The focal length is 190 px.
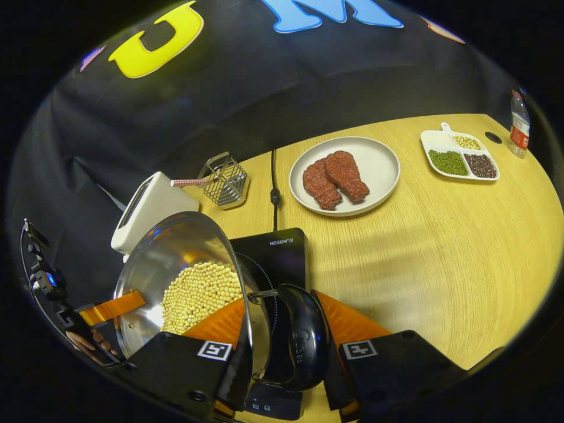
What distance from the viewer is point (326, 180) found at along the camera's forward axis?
335 millimetres

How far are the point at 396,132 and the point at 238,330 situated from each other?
1.679 ft

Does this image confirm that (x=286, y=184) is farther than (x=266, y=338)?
Yes

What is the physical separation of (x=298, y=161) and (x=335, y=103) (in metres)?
0.219

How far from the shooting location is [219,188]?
0.417 metres

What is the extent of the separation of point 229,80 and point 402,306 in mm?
604

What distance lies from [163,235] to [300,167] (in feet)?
0.970

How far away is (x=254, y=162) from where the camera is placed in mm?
531

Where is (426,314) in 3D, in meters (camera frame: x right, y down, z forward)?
(0.179, 0.142, 0.147)

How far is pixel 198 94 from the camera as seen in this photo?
0.372 meters

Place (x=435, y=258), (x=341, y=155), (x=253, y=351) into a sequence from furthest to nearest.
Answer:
(x=341, y=155) > (x=435, y=258) > (x=253, y=351)

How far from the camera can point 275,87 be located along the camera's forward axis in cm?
37.1

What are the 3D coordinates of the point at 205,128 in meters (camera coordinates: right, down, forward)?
(-0.225, -0.277, 0.475)

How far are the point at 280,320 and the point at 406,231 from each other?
0.711ft

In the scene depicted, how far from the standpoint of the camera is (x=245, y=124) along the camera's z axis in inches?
18.33

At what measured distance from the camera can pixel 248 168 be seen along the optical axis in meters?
0.527

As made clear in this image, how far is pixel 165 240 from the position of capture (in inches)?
8.44

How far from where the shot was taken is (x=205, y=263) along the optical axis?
211 mm

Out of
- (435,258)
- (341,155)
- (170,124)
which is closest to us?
(435,258)

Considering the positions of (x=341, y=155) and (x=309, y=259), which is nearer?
(x=309, y=259)

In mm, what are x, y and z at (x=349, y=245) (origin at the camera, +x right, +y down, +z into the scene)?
(99, 57, 262)

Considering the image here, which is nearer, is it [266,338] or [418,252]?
[266,338]

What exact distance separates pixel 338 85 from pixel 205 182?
413 millimetres
